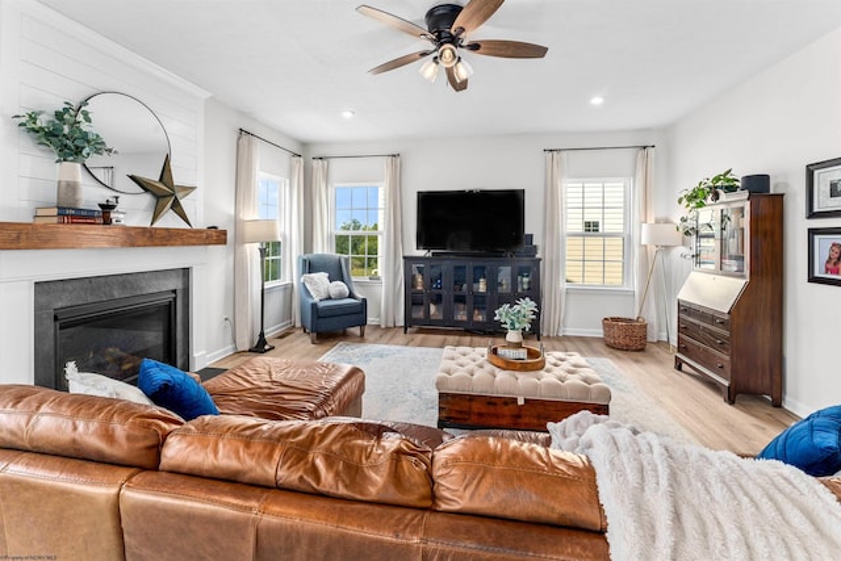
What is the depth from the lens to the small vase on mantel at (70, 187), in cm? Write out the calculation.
Opposite edges: (70, 161), (68, 207)
Physical size parallel to the image plane ≈ 29.2 cm
Size in the image = √((70 - 68)² + (207 - 161)²) = 46 px
Focal length ≈ 400 px
Distance from the camera = focal length · physical size / size in the image = 400 · 29.2 / 46 = 253.9 cm
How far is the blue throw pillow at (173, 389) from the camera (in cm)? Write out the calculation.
Opposite edges: (138, 370), (219, 413)
Physical size parallel to the image plane ≈ 34.4 cm
Size in the image = √((219 - 138)² + (413 - 370)²) = 92 px
Distance from the camera = focal length · physical size / size in the image = 400 · 34.4 / 92 = 149.6 cm
